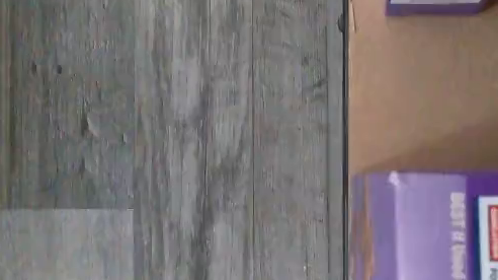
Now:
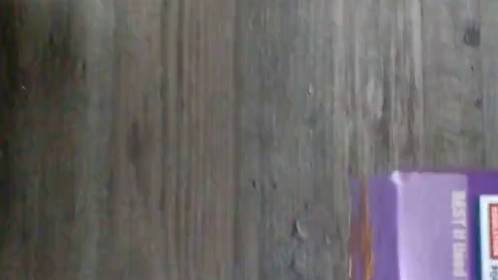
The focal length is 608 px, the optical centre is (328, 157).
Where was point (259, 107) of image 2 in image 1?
out of view
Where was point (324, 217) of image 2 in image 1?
[122, 110]
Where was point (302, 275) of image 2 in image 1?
[94, 182]
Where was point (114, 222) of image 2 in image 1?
out of view
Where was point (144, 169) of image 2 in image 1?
out of view
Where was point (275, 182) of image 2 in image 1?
[61, 64]
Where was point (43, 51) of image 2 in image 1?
out of view
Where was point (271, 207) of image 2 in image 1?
[56, 97]
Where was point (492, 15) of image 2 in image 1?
out of view
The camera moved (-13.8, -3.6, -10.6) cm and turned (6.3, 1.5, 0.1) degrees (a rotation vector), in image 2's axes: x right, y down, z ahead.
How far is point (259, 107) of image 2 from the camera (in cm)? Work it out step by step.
Match in image 1: out of view, so can't triangulate
Estimated depth ≈ 50.8 cm
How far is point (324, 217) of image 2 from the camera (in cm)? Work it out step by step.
Match in image 1: (122, 110)
Lens distortion: small
With the camera's turn undone = (122, 110) rotated by (-6.3, -1.5, -0.1) degrees = (105, 177)
Shift in x = 105 - 324 = -219 px
Pixels from centre = 105 - 328 = -223 px
Depth = (focal length · move right - pixels from centre · move ahead) / shift = (608 · (-13.8) - (-223) · (-10.6)) / (-219) = (-8390.4 - 2363.8) / (-219) = -10754.2 / (-219) = 49.1 cm
